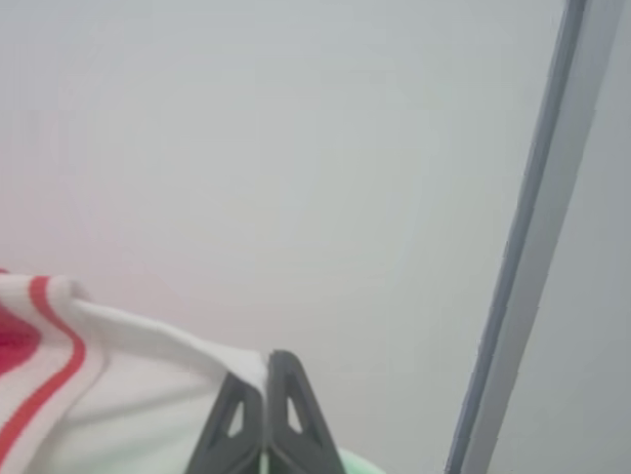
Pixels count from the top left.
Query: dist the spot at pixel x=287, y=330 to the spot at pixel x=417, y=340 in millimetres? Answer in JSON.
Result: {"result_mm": 84}
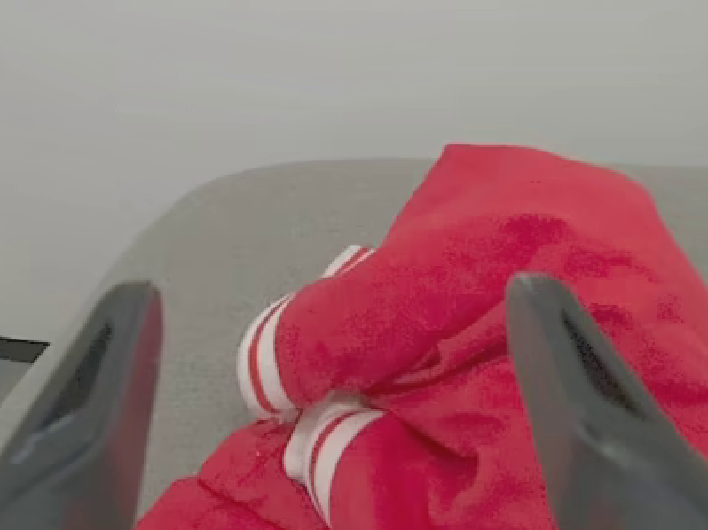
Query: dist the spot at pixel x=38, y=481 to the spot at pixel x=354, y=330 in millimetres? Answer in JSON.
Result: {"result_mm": 185}
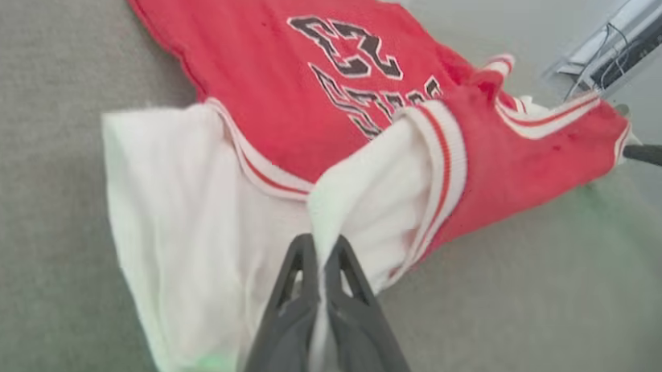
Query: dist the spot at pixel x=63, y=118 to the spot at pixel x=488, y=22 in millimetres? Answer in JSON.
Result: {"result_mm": 825}
